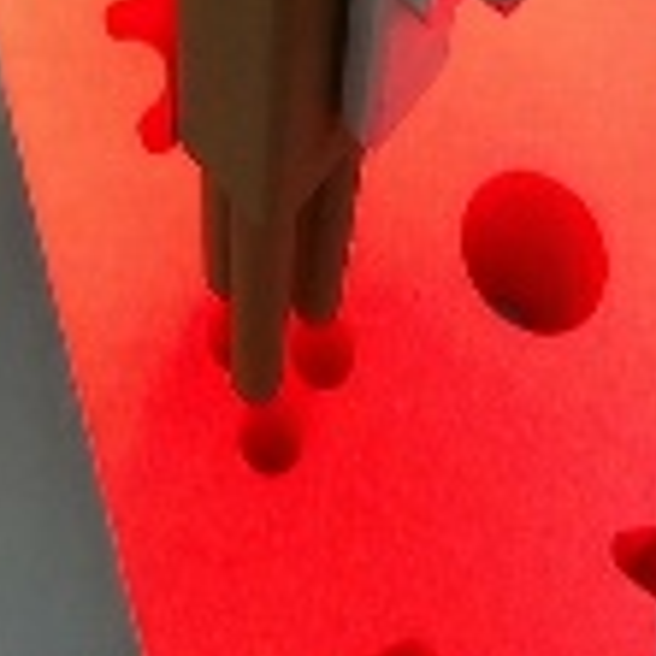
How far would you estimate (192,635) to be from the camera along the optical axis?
191 millimetres

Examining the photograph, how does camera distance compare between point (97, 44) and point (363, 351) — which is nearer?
point (363, 351)

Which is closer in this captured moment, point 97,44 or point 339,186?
point 339,186

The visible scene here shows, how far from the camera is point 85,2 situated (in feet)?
0.813

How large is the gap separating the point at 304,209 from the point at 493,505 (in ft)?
0.216

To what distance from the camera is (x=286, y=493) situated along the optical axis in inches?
8.04

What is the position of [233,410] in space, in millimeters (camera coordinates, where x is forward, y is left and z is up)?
(210, 22, -14)

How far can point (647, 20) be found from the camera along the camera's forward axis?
264 millimetres

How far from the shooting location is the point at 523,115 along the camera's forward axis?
24.7 centimetres

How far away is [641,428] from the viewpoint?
0.716 feet

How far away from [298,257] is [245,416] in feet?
0.115

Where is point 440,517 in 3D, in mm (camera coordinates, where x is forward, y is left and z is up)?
(206, -23, -30)

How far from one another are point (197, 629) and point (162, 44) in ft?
0.442

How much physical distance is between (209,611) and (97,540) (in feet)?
0.216

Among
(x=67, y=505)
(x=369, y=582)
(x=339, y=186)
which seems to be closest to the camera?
(x=339, y=186)

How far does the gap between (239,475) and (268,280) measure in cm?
4.5

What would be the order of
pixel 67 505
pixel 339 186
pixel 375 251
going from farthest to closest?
pixel 67 505 → pixel 375 251 → pixel 339 186

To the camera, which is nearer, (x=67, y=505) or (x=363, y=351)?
(x=363, y=351)

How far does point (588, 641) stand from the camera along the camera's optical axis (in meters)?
0.200

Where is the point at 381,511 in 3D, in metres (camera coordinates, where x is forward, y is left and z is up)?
(0.205, -0.011, -0.029)

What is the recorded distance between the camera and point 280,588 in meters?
0.197

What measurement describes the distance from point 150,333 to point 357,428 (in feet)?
0.165

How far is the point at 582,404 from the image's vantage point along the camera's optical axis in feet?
0.719
